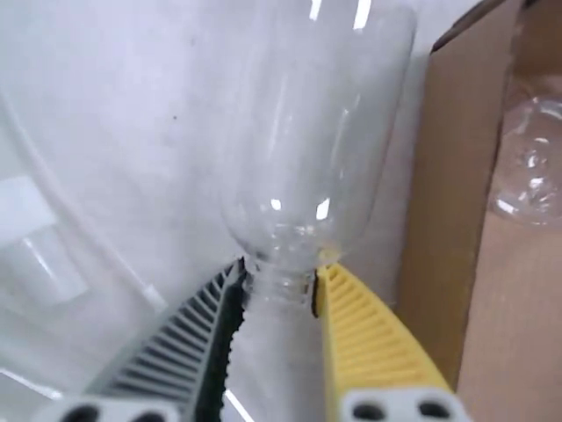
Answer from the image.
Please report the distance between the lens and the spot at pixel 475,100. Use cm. about 10.0 centimetres
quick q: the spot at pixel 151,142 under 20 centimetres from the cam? yes
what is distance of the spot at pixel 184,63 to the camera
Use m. about 0.130 metres
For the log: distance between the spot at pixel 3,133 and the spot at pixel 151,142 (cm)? about 4.7 centimetres
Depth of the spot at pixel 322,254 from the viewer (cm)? about 12.2 centimetres
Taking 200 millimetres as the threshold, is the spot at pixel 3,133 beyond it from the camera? no
